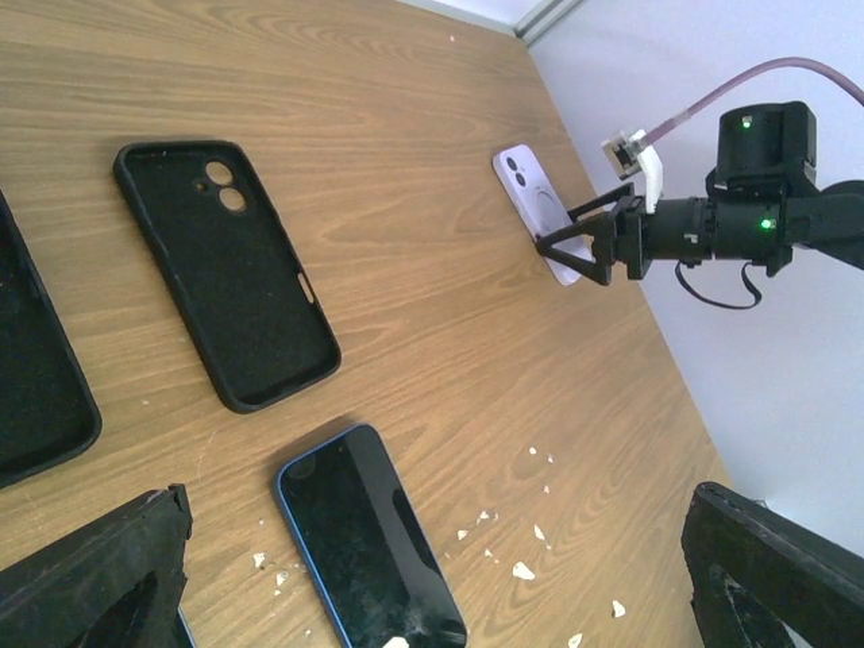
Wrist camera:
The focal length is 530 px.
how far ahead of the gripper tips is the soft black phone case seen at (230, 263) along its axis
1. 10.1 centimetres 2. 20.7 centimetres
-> 2. 20.7 centimetres
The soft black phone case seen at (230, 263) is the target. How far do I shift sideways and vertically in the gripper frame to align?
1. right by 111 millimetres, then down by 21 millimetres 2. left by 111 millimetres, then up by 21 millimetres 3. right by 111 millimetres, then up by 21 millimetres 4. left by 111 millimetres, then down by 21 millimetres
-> 4. left by 111 millimetres, then down by 21 millimetres
